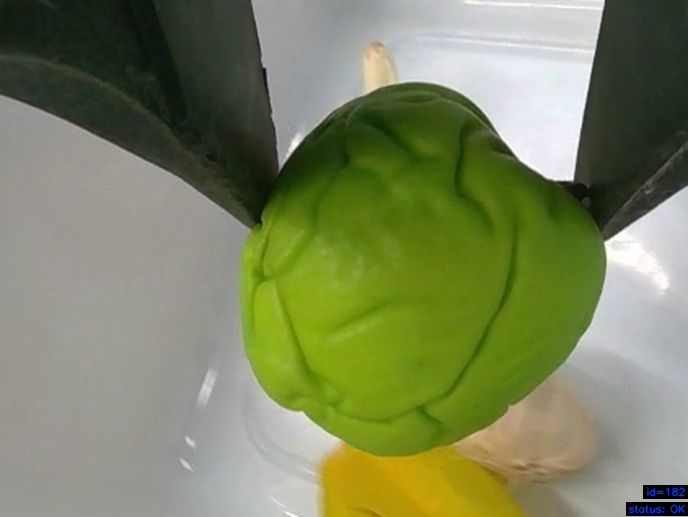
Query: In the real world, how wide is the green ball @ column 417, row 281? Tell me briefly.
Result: 58 millimetres, roughly.
